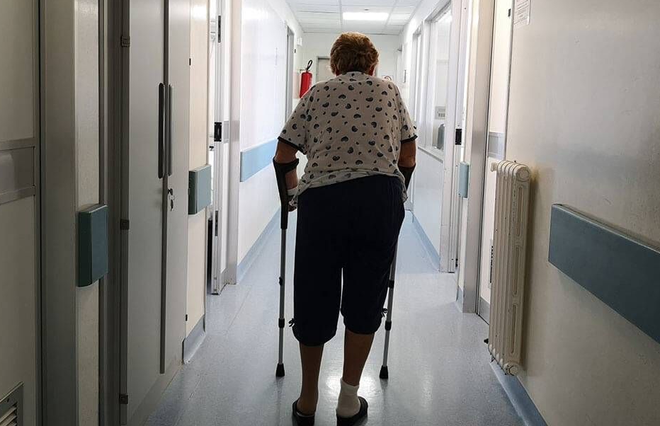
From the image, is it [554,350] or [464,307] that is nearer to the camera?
[554,350]

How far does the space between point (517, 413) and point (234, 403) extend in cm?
124

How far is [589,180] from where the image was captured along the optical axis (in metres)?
2.53

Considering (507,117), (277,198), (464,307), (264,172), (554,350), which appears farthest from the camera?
(277,198)

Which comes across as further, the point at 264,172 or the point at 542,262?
the point at 264,172

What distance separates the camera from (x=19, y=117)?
6.32ft

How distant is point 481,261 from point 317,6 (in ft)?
18.2

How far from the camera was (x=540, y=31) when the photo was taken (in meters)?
3.18

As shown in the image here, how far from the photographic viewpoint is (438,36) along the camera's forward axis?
828cm

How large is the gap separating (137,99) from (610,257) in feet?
5.38

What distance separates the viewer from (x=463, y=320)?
15.6 ft

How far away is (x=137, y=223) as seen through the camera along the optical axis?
8.71 feet

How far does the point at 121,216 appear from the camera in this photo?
2518 millimetres

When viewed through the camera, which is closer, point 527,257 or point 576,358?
point 576,358

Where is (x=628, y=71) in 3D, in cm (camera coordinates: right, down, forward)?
(88, -42, 219)

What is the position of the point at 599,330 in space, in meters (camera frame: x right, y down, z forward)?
(0.87, 0.38, 2.39)

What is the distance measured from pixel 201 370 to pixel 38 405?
1490 millimetres

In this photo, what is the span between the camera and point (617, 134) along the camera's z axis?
2.27 meters

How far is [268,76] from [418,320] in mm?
3696

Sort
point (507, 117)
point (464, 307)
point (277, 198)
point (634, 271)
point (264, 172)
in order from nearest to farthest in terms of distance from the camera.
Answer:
1. point (634, 271)
2. point (507, 117)
3. point (464, 307)
4. point (264, 172)
5. point (277, 198)

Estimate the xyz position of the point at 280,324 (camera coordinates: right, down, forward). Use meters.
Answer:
(-0.23, 0.51, 3.38)

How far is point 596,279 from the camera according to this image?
7.53 ft

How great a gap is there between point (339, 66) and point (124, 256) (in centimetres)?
115
